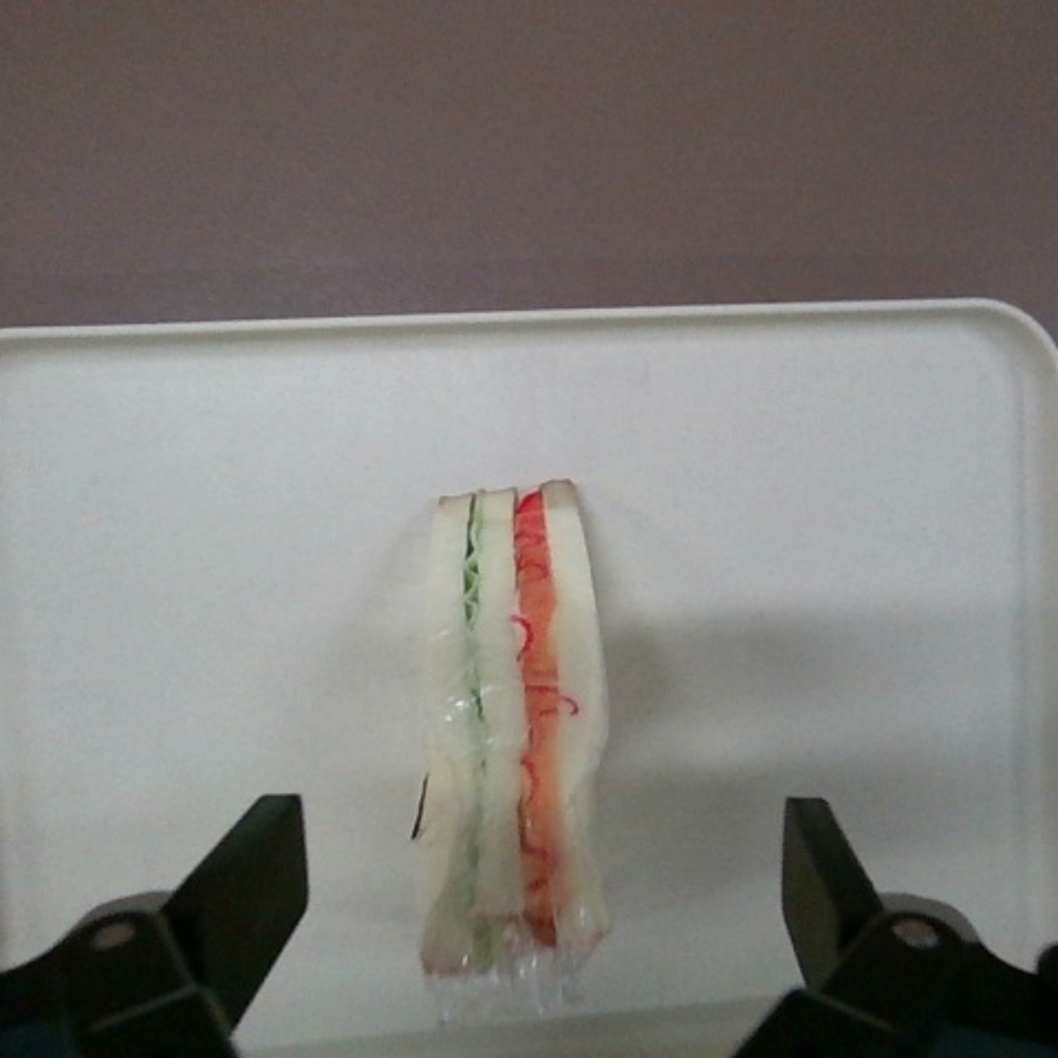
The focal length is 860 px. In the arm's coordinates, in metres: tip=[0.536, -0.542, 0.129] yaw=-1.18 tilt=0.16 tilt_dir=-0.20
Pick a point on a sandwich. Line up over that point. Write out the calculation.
Sandwich: at (510, 739)
Spot straight below the gripper: (546, 732)
Gap right in the picture ≈ -0.009 m
Gap up in the picture ≈ -0.002 m
Picture right, in the arm's axes = (cos(yaw), sin(yaw)) = (cos(-1.18), sin(-1.18)) = (0.381, -0.925)
Picture up, in the arm's axes = (-sin(yaw), cos(yaw)) = (0.925, 0.381)
Move = gap right * picture right + gap up * picture up = -0.009 * (0.381, -0.925) + (-0.002) * (0.925, 0.381) = (-0.005, 0.008) m
New position = tip + move = (0.536, -0.542) + (-0.005, 0.008) = (0.531, -0.534) m
Length of the move = sqrt((-0.005)^2 + 0.008^2) = 0.009 m
Lined up already (within 0.02 m)? 0.009 < 0.02, so yes
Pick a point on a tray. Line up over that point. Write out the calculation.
Tray: at (829, 508)
Spot straight below the gripper: (546, 732)
Gap right in the picture ≈ 0.101 m
Gap up in the picture ≈ 0.057 m
Picture right, in the arm's axes = (cos(yaw), sin(yaw)) = (cos(-1.18), sin(-1.18)) = (0.381, -0.925)
Picture up, in the arm's axes = (-sin(yaw), cos(yaw)) = (0.925, 0.381)
Move = gap right * picture right + gap up * picture up = 0.101 * (0.381, -0.925) + 0.057 * (0.925, 0.381) = (0.091, -0.072) m
New position = tip + move = (0.536, -0.542) + (0.091, -0.072) = (0.627, -0.614) m
Length of the move = sqrt(0.091^2 + (-0.072)^2) = 0.116 m
Lined up already (within 0.02 m)? 0.116 >= 0.02, so no
